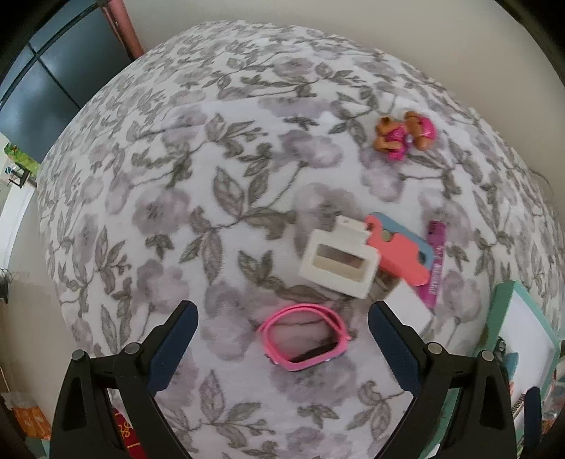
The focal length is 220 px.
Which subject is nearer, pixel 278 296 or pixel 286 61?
pixel 278 296

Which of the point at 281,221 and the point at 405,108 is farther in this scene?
the point at 405,108

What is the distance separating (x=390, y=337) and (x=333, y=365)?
0.091m

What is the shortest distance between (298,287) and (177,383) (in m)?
0.145

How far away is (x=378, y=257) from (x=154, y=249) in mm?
197

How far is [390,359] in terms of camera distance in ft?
0.255

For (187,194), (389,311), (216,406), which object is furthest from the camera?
(187,194)

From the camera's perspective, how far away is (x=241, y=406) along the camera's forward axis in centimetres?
14.6

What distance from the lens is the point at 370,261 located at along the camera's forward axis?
0.141m

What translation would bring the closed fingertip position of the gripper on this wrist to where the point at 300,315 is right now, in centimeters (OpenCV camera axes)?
(1.5, 2.2, 3.4)

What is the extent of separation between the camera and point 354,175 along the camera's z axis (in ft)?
0.635

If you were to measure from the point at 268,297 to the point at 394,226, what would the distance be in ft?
0.390

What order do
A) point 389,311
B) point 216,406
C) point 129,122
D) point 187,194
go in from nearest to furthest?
point 389,311, point 216,406, point 187,194, point 129,122

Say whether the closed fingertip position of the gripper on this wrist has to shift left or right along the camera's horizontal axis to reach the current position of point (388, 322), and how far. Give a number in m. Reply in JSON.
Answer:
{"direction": "right", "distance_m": 0.049}

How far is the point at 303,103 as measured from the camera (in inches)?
8.13

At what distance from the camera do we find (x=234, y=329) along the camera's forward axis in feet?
0.541

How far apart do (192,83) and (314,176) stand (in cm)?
26.7

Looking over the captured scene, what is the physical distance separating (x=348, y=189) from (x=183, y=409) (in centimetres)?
26.1

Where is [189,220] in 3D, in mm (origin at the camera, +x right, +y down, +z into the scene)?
(-87, -21, 192)

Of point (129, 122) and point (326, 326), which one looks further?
point (129, 122)

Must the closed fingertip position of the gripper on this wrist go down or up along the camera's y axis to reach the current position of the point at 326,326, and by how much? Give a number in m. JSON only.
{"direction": "down", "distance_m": 0.032}

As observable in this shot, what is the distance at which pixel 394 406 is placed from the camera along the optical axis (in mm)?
136

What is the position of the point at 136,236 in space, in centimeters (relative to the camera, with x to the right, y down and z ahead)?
(-15.3, -0.7, 19.2)

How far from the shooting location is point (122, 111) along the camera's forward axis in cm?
26.3

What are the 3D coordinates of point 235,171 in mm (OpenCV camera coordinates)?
(-46, -70, 202)

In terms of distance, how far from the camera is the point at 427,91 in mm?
228

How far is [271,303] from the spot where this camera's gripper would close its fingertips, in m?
0.042
